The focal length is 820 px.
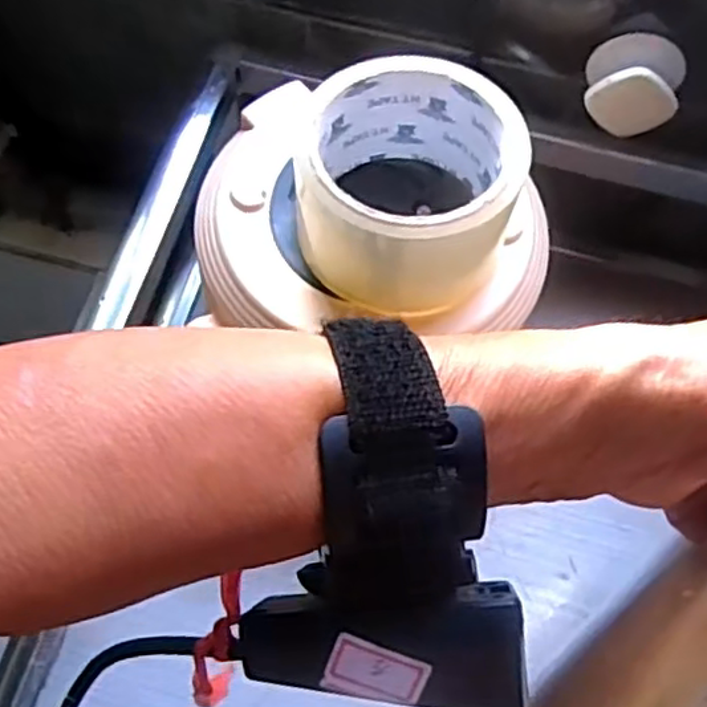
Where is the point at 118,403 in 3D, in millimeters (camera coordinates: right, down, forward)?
(-47, 10, 161)

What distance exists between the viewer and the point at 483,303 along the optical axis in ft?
1.170

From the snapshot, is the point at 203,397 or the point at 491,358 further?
the point at 491,358

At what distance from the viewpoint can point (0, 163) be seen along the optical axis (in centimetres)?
55.1

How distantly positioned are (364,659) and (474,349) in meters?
0.080

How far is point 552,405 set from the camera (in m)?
0.187

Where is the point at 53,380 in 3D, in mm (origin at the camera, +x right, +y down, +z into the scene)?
(-59, 5, 161)

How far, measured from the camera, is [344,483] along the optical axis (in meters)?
0.172

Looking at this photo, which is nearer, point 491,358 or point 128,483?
point 128,483

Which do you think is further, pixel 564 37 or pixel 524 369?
pixel 564 37

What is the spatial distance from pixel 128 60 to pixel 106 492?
0.422 metres

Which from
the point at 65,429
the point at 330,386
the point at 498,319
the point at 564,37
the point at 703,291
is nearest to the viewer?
the point at 65,429

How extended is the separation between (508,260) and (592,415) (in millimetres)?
191

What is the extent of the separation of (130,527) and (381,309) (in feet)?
0.683

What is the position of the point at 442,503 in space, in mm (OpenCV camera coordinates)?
(19, 32, 175)

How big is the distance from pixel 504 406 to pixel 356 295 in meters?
0.174

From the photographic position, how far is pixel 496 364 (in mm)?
187

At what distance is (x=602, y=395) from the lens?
0.618ft

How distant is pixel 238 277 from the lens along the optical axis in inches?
14.08

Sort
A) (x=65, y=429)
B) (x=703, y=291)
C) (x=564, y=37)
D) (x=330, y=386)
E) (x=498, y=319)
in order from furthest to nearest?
1. (x=703, y=291)
2. (x=564, y=37)
3. (x=498, y=319)
4. (x=330, y=386)
5. (x=65, y=429)

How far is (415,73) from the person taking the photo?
34.7 cm

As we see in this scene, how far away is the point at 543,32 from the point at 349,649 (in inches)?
13.93

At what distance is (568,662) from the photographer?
29.5 centimetres
